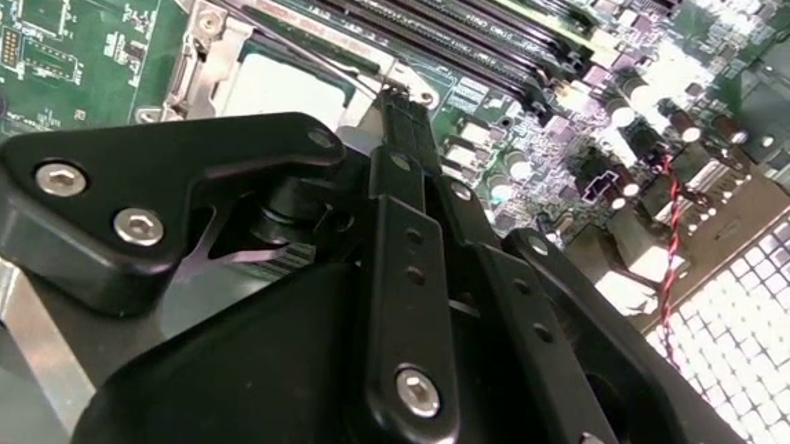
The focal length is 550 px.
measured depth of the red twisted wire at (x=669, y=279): 18.3 cm
